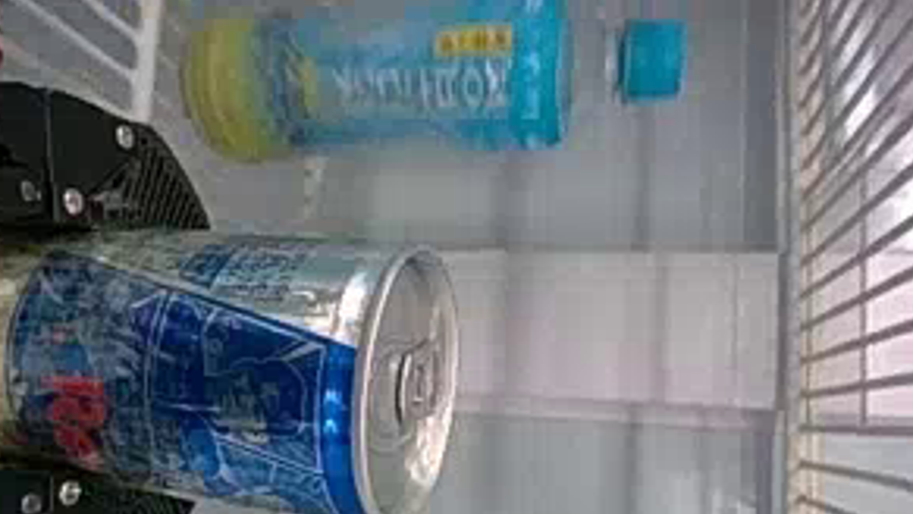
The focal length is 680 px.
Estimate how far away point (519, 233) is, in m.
0.413
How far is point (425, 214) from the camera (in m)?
0.430
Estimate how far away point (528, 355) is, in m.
0.384
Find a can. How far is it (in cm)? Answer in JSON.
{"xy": [224, 368], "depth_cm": 11.8}
